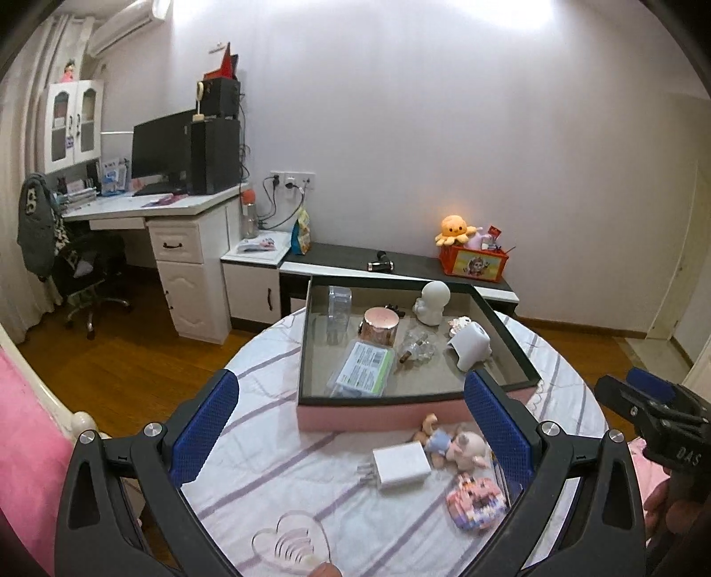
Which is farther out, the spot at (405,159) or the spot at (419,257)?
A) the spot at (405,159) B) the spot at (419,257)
B) the spot at (419,257)

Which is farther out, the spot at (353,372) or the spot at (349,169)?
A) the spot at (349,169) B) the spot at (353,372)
A) the spot at (349,169)

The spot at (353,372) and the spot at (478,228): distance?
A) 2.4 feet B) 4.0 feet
B) 4.0 feet

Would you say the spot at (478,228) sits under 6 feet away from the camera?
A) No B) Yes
B) Yes

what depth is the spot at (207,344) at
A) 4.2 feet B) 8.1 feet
A) 4.2 feet

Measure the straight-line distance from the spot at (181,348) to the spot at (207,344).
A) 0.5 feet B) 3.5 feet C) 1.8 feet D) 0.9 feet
A) 0.5 feet

